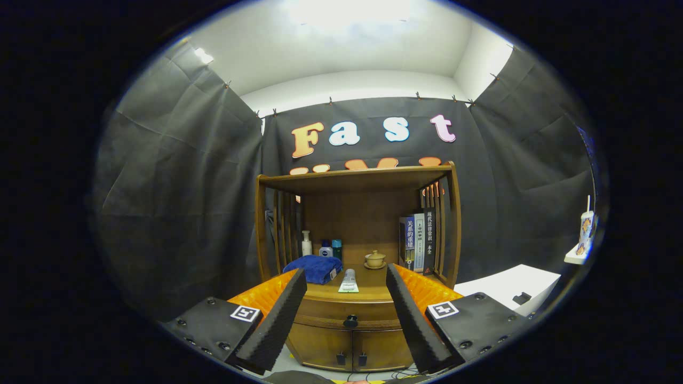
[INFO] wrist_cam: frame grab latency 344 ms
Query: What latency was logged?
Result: 344 ms
Query: Let me know the depth of the countertop seen at 373,291. Use inches. No need to be exact. Number only.
Result: 18
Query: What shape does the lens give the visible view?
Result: Rounded, with dark edges
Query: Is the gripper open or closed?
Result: The gripper is open.
Query: Which one's further back, the folded blue towel seen at 314,269 or pixel 240,127?
Result: pixel 240,127
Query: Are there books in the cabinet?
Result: Yes, on the right side
